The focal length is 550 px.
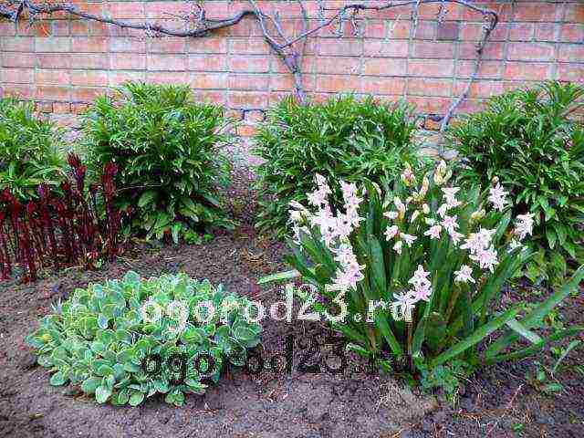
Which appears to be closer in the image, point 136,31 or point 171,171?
point 171,171

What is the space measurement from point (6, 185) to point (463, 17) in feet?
9.96

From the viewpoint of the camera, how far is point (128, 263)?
297 cm

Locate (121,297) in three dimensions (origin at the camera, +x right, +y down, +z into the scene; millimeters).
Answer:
(-660, 306, 2135)

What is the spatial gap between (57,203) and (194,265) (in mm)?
762

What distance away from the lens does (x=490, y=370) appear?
2.12 metres

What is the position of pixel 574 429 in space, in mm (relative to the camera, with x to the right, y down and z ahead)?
(956, 712, 1863)

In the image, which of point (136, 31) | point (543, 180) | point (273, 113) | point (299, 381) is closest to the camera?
point (299, 381)

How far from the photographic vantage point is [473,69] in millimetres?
3787

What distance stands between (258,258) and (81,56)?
2.48 meters

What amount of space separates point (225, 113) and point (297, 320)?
2303mm

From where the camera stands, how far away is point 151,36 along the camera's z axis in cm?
416

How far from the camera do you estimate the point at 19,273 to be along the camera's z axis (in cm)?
285

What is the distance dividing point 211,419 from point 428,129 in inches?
109

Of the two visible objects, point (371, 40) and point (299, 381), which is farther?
point (371, 40)

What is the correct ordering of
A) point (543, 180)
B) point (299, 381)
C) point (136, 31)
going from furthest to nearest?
point (136, 31) > point (543, 180) > point (299, 381)

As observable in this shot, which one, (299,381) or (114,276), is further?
(114,276)

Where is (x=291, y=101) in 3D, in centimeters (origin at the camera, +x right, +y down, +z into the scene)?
(0, -72, 338)

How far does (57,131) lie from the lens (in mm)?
3514

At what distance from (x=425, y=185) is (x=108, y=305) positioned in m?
1.23

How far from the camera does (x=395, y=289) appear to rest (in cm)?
189

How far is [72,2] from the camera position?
427 centimetres

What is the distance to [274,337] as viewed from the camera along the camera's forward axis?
2.26 meters
